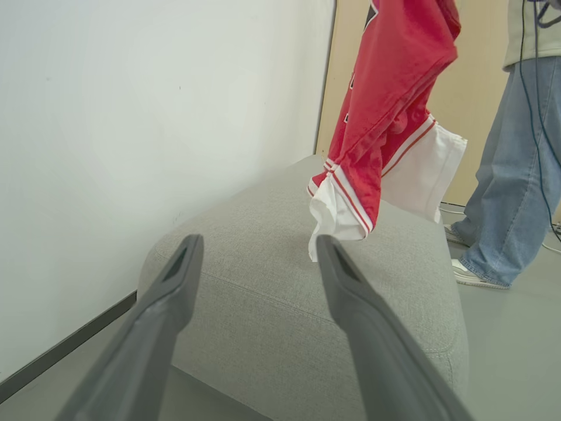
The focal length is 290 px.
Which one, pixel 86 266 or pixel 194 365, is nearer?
pixel 194 365

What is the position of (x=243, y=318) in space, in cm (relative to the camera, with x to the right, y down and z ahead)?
(-5.6, 16.5, 43.4)

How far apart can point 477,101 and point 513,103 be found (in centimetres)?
89.1

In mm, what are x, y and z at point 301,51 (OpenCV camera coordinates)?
(109, -830, 1470)

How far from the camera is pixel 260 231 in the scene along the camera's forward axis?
21.60 inches

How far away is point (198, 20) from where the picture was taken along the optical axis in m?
0.782

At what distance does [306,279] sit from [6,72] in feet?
1.977

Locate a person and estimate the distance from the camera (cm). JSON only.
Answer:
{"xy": [522, 145], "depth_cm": 80.8}

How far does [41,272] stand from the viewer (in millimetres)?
567

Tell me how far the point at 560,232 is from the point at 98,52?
85.65 inches

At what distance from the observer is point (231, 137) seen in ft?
3.601

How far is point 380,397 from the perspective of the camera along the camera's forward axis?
61 mm

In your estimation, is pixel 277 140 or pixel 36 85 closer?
pixel 36 85

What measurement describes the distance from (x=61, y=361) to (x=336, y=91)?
1.822 metres

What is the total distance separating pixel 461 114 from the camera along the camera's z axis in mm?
1575

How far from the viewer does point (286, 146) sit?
162.2 cm

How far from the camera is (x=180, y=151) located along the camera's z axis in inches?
33.84
